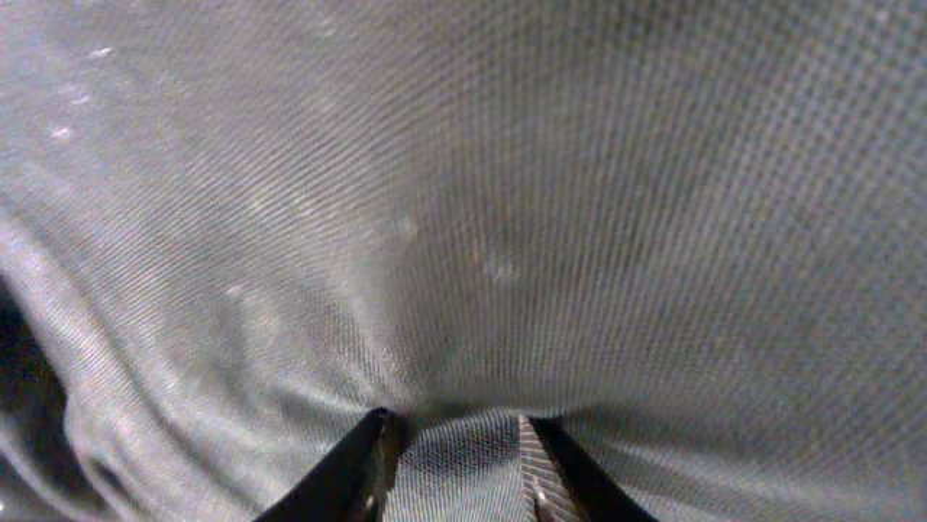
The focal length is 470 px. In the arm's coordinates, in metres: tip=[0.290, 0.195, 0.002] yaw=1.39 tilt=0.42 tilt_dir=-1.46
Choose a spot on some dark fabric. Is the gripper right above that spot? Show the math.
Dark fabric: at (500, 210)
Going straight down, the gripper lands at: (469, 411)
Gap right in the image ≈ 0.004 m
Gap up in the image ≈ 0.046 m
Image right, in the arm's axes = (cos(yaw), sin(yaw)) = (cos(1.39), sin(1.39)) = (0.180, 0.984)
Image up, in the arm's axes = (-sin(yaw), cos(yaw)) = (-0.984, 0.180)
Move = gap right × image right + gap up × image up = 0.004 × (0.180, 0.984) + 0.046 × (-0.984, 0.180) = (-0.045, 0.012) m
Target = tip + move = (0.290, 0.195) + (-0.045, 0.012) = (0.245, 0.207) m
Distance to move = √((-0.045)² + 0.012²) = 0.047 m
Lined up (within 0.02 m)? 0.047 ≥ 0.02, so no
